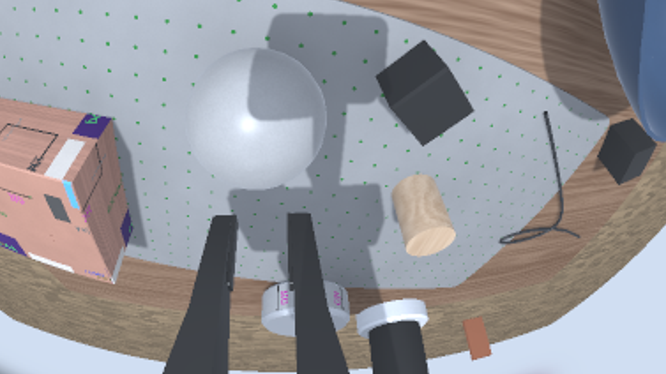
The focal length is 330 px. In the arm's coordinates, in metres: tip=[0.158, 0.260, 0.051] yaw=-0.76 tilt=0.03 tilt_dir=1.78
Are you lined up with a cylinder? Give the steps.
Cylinder: at (423, 216)
Going straight down, the gripper lands at: (264, 182)
Error right in the image ≈ 0.083 m
Error up in the image ≈ -0.057 m
Image right, in the arm's axes = (cos(yaw), sin(yaw)) = (cos(-0.76), sin(-0.76)) = (0.725, -0.689)
Image up, in the arm's axes = (-sin(yaw), cos(yaw)) = (0.689, 0.725)
Move = error right * image right + error up * image up = 0.083 * (0.725, -0.689) + (-0.057) * (0.689, 0.725) = (0.021, -0.099) m
Target = tip + move = (0.158, 0.260) + (0.021, -0.099) = (0.179, 0.161) m
Length of the move = sqrt(0.021^2 + (-0.099)^2) = 0.101 m
Lined up (within 0.02 m)? 0.101 >= 0.02, so no
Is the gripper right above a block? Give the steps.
Block: at (424, 94)
Going straight down, the gripper lands at: (264, 182)
Error right in the image ≈ 0.064 m
Error up in the image ≈ 0.021 m
Image right, in the arm's axes = (cos(yaw), sin(yaw)) = (cos(-0.76), sin(-0.76)) = (0.725, -0.689)
Image up, in the arm's axes = (-sin(yaw), cos(yaw)) = (0.689, 0.725)
Move = error right * image right + error up * image up = 0.064 * (0.725, -0.689) + 0.021 * (0.689, 0.725) = (0.061, -0.029) m
Target = tip + move = (0.158, 0.260) + (0.061, -0.029) = (0.219, 0.231) m
Length of the move = sqrt(0.061^2 + (-0.029)^2) = 0.068 m
Lined up (within 0.02 m)? 0.068 >= 0.02, so no
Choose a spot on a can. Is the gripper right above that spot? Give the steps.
Can: at (283, 307)
Going straight down, the gripper lands at: (264, 182)
Error right in the image ≈ -0.001 m
Error up in the image ≈ -0.189 m
Image right, in the arm's axes = (cos(yaw), sin(yaw)) = (cos(-0.76), sin(-0.76)) = (0.725, -0.689)
Image up, in the arm's axes = (-sin(yaw), cos(yaw)) = (0.689, 0.725)
Move = error right * image right + error up * image up = -0.001 * (0.725, -0.689) + (-0.189) * (0.689, 0.725) = (-0.131, -0.136) m
Target = tip + move = (0.158, 0.260) + (-0.131, -0.136) = (0.027, 0.124) m
Length of the move = sqrt((-0.131)^2 + (-0.136)^2) = 0.189 m
Lined up (within 0.02 m)? 0.189 >= 0.02, so no
